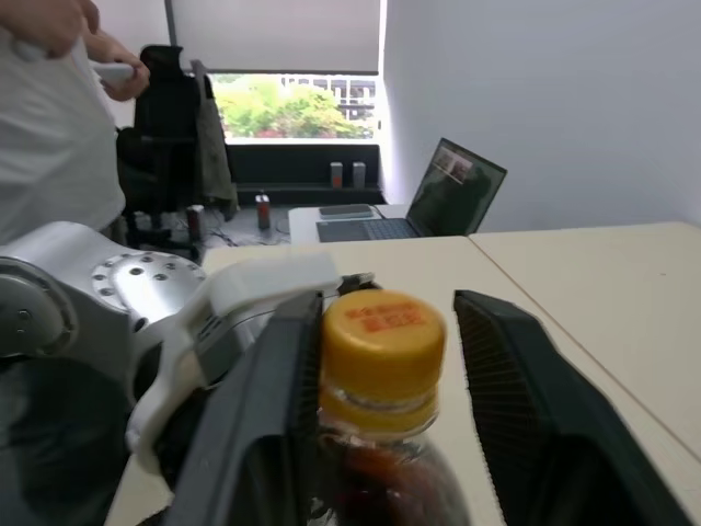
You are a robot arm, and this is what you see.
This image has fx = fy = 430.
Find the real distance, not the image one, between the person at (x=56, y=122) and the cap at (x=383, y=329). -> 83.1 cm
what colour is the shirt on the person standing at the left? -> white
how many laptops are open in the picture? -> there's one open laptop.
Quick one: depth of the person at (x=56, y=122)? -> 70.4 cm
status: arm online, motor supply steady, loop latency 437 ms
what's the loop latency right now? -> 437 ms
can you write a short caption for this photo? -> a robot gripper lines up with a capped bottle on a table in an office.
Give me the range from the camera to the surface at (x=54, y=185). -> 70.7 cm
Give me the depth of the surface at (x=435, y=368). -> 8.4 cm
